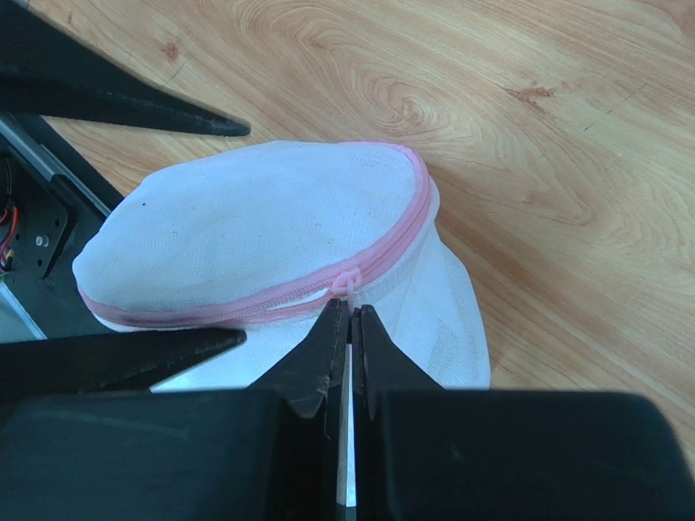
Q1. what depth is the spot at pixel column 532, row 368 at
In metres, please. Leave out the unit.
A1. 0.234

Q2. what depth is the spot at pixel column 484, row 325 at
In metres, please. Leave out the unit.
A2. 0.244

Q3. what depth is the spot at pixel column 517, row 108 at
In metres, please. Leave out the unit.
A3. 0.238

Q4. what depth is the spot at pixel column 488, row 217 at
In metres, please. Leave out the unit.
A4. 0.244

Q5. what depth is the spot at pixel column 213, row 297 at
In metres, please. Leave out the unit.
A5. 0.148

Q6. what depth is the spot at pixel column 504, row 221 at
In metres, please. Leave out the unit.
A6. 0.240

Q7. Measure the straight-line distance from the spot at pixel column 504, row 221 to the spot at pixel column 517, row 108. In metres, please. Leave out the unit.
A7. 0.058

